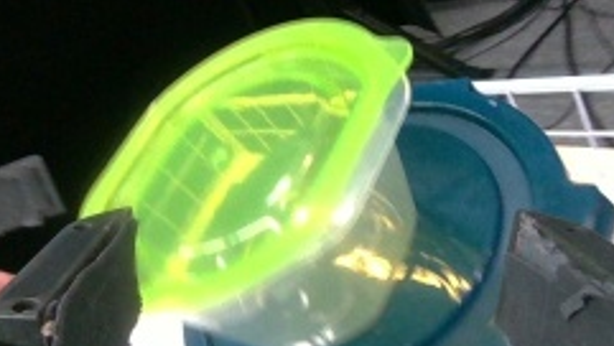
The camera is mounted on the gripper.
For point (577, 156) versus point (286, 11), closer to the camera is point (577, 156).
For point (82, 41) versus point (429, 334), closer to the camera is point (429, 334).
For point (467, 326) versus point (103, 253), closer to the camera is point (103, 253).
